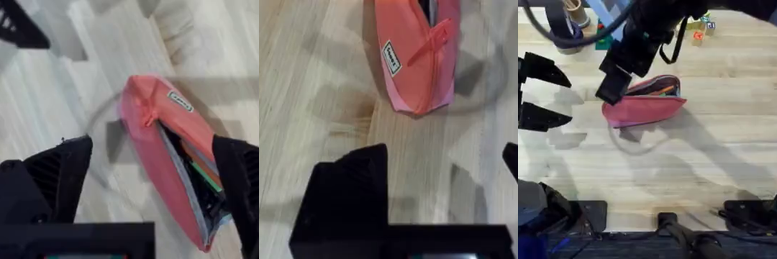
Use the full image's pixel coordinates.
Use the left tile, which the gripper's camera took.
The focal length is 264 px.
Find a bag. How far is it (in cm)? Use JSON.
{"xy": [161, 136], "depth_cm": 28.8}
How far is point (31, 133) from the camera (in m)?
0.388
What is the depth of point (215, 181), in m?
0.336
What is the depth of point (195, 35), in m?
0.353
